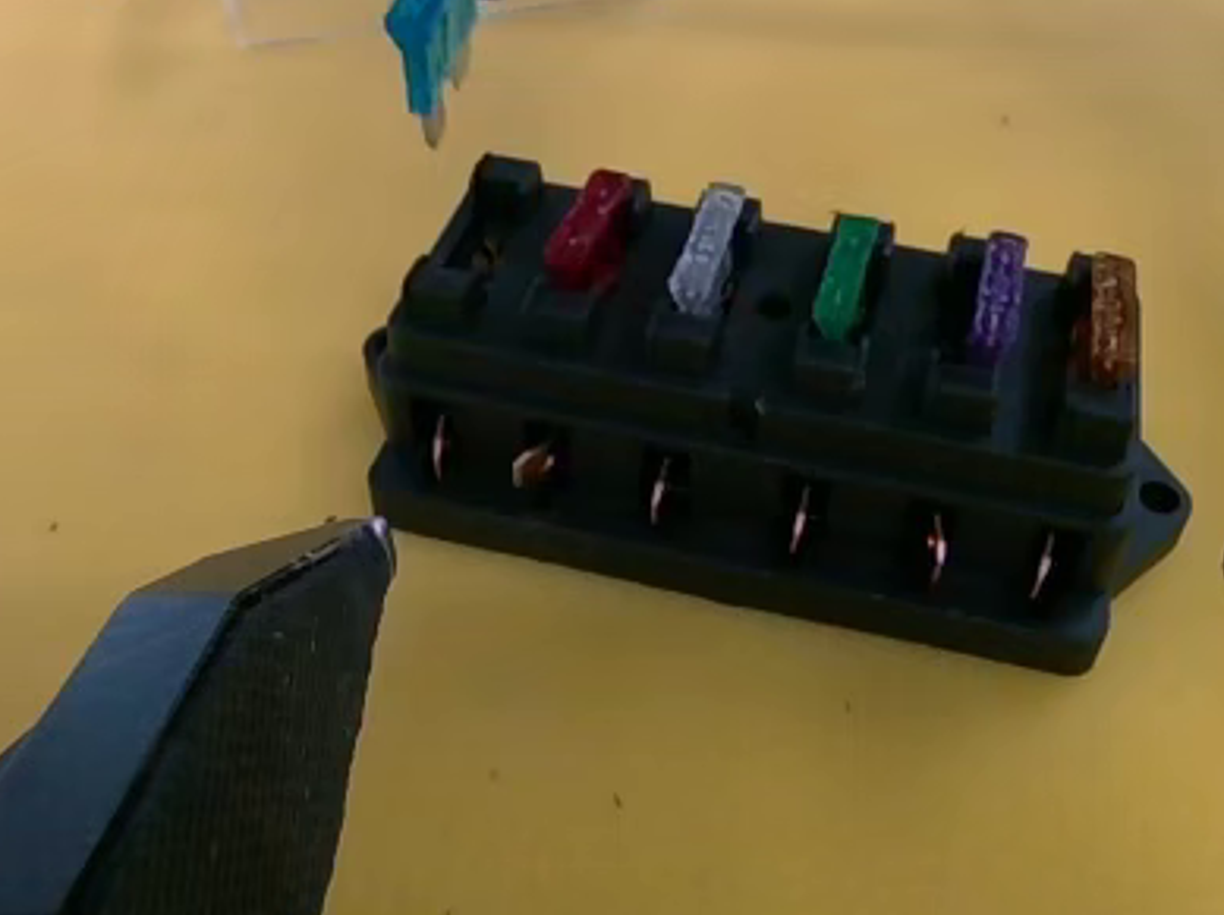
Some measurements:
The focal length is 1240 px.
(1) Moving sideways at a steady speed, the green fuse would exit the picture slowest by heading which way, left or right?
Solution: left
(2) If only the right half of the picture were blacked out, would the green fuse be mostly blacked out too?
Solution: yes
